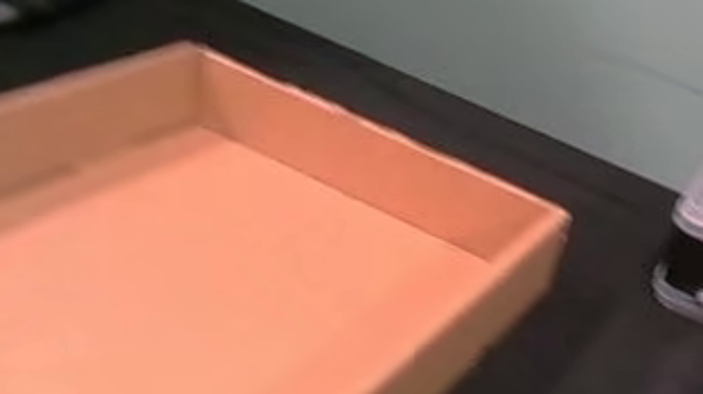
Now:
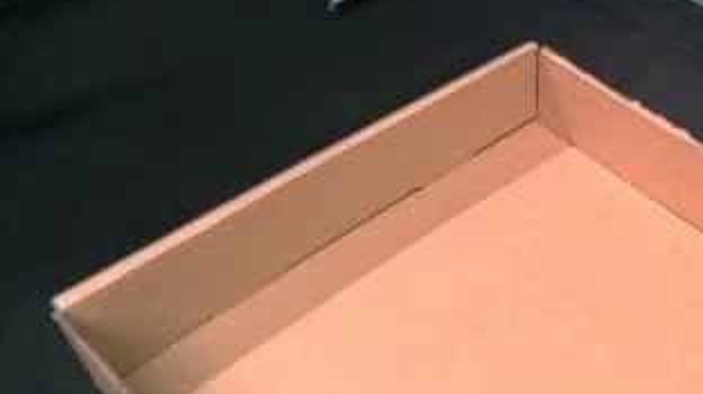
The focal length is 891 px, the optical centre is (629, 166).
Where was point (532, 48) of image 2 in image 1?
[193, 50]
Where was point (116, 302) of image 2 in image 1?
out of view
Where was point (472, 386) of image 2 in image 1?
[128, 310]
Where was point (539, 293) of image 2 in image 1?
[199, 243]
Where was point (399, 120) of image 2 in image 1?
[53, 91]
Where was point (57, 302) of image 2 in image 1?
out of view
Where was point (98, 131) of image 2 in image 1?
out of view
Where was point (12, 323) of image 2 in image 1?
out of view
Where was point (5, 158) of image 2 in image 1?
out of view
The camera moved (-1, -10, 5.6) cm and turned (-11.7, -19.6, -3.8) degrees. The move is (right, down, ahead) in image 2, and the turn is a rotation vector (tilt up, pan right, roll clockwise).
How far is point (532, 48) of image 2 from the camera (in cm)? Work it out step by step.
In image 1: (193, 50)
Lens distortion: small
Without the rotation = (193, 50) rotated by (11.7, 19.6, 3.8) degrees = (530, -141)
Disparity in y = -141 - 48 = -189 px
Pixels from centre = -141 - 166 = -307 px
Depth = (focal length * move down - pixels from centre * move ahead) / disparity = (891 * (-10) - (-307) * 5.6) / (-189) = (-8910 - (-1719.2)) / (-189) = -7190.8 / (-189) = 38.0 cm
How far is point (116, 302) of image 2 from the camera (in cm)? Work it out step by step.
In image 1: out of view, so can't triangulate
Depth ~ 27.2 cm
